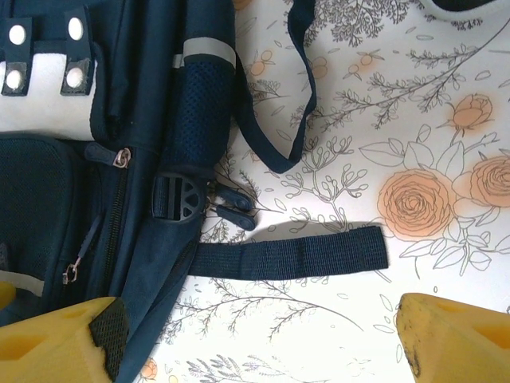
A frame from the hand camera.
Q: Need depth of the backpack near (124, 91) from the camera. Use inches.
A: 8.1 inches
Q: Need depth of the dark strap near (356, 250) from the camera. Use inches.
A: 7.2 inches
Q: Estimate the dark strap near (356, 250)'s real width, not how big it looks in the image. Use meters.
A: 0.025 meters
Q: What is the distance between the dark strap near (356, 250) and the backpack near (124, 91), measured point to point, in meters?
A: 0.181 meters
